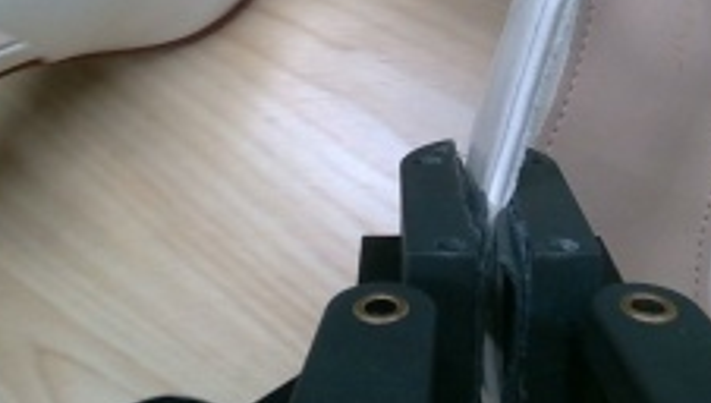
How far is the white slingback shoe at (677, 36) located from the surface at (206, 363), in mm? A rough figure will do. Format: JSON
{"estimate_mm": 144}

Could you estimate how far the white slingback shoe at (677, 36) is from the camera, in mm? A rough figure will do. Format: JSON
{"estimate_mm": 124}

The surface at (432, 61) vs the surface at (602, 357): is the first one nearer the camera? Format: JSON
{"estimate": false}

